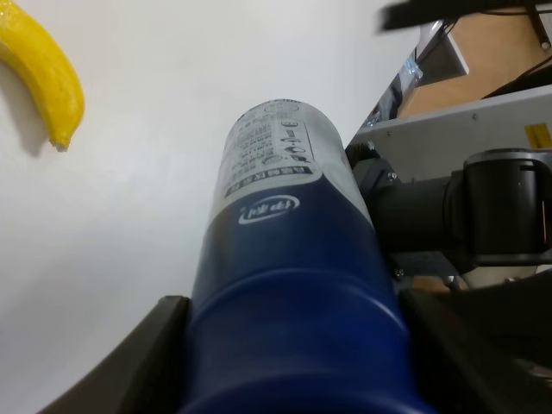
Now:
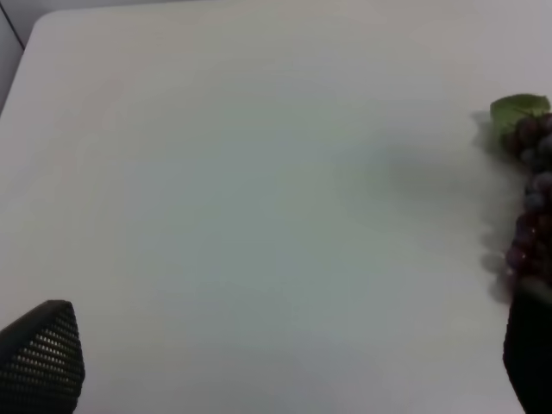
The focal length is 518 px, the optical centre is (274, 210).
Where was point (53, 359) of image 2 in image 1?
on the gripper
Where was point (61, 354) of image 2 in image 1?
on the gripper
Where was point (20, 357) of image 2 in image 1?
on the gripper
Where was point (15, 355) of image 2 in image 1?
on the gripper
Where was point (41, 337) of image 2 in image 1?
on the gripper
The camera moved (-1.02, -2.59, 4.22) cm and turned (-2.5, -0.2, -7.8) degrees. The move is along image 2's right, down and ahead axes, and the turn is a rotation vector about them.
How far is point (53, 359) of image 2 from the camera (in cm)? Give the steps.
In image 1: it moves with the camera, so can't triangulate
Estimated depth ≈ 10.6 cm
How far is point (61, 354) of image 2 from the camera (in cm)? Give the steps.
In image 1: it moves with the camera, so can't triangulate
Estimated depth ≈ 11.0 cm
